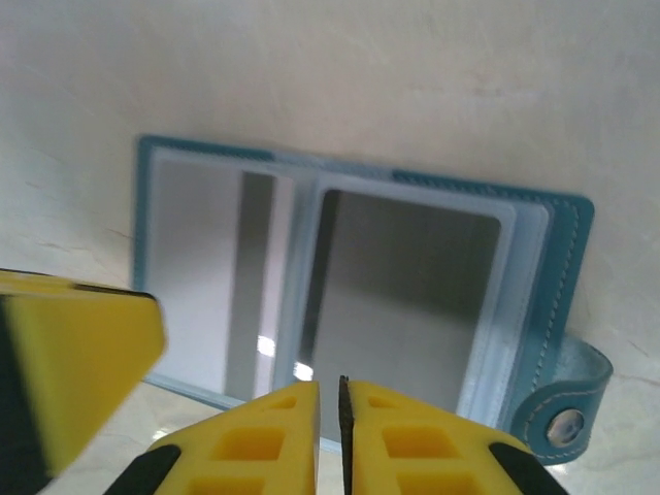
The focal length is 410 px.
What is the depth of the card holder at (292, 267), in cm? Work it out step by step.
True span ≈ 16.1 cm
Edges: (134, 264), (563, 329)
Span in pixels = sqrt((563 - 134)^2 + (329 - 264)^2) = 434 px
Distance = focal length * true span / span in pixels = 410 * 16.1 / 434 = 15.2 cm
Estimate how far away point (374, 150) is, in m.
0.132
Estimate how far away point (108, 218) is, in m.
0.174
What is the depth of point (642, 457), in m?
0.120
